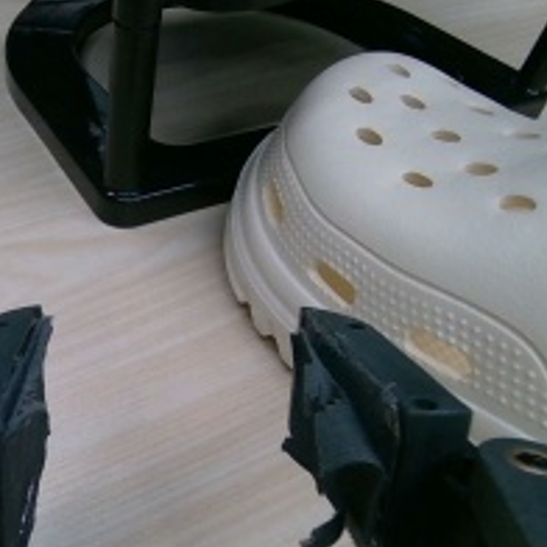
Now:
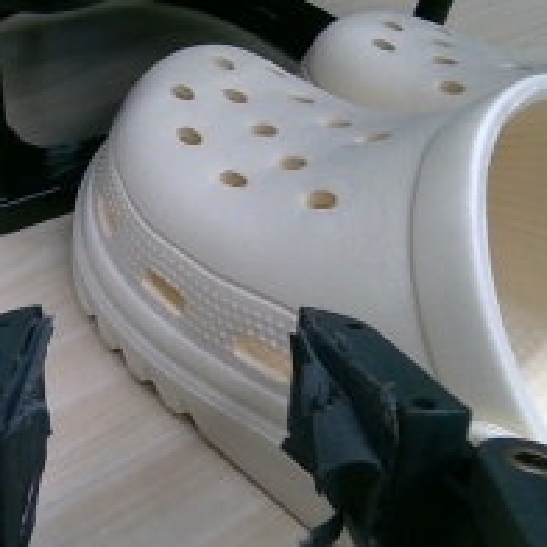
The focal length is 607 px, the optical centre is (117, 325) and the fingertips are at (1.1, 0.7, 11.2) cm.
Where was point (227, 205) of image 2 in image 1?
[411, 203]
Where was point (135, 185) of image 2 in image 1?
[311, 178]
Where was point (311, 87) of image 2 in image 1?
[487, 101]
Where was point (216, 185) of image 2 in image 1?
[399, 184]
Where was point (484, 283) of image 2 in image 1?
out of view
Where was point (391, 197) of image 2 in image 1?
out of view
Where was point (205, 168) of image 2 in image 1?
[387, 167]
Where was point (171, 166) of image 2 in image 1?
[351, 162]
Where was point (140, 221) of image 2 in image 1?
[315, 213]
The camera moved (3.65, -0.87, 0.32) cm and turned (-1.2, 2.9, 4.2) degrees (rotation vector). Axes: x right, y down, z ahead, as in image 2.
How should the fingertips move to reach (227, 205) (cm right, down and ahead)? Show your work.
In image 1: (411, 203)
Lens distortion: small
Corrected for the turn = (411, 203) rotated by (1.2, -2.9, -4.2) degrees = (365, 173)
Parallax in x = 365 - 227 = 138 px
Pixels from centre = 365 - 117 = 248 px
Depth = (focal length * move right - pixels from centre * move ahead) / parallax = (607 * 3.65 - 248 * 0.32) / 138 = (2215.55 - 79.36) / 138 = 2136.19 / 138 = 15.5 cm
Right of the camera = (x - centre x) * depth / focal length = (227 - 117) * 15.5 / 607 = 2.8 cm
Down from the camera = (y - centre y) * depth / focal length = (205 - 325) * 15.5 / 607 = -3.1 cm
Offset = (right, down, depth) - fingertips = (2.8, -3.1, 15.5) - (1.1, 0.7, 11.2) = (1.7, -3.8, 4.3) cm
Between the fingers? no
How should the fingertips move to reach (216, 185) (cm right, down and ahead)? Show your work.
In image 1: (399, 184)
Lens distortion: small
Corrected for the turn = (399, 184) rotated by (1.2, -2.9, -4.2) degrees = (353, 155)
Parallax in x = 353 - 216 = 137 px
Pixels from centre = 353 - 117 = 236 px
Depth = (focal length * move right - pixels from centre * move ahead) / parallax = (607 * 3.65 - 236 * 0.32) / 137 = (2215.55 - 75.52) / 137 = 2140.03 / 137 = 15.6 cm
Right of the camera = (x - centre x) * depth / focal length = (216 - 117) * 15.6 / 607 = 2.5 cm
Down from the camera = (y - centre y) * depth / focal length = (185 - 325) * 15.6 / 607 = -3.6 cm
Offset = (right, down, depth) - fingertips = (2.5, -3.6, 15.6) - (1.1, 0.7, 11.2) = (1.4, -4.3, 4.4) cm
Between the fingers? no
